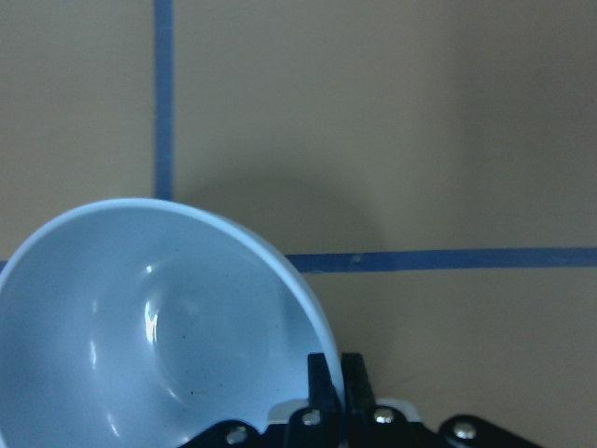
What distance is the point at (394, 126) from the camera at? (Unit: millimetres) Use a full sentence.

Measured from the camera, the point at (394, 126) is 210 millimetres away.

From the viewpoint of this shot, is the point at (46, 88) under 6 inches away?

no

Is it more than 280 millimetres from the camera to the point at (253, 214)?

no

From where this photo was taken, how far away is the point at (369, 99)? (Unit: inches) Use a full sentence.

From the viewpoint of this photo, the point at (369, 99) is 8.3 inches away.

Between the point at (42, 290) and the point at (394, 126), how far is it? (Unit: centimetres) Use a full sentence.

The Euclidean distance from the point at (394, 126) to the point at (42, 290) measures 16.8 centimetres.

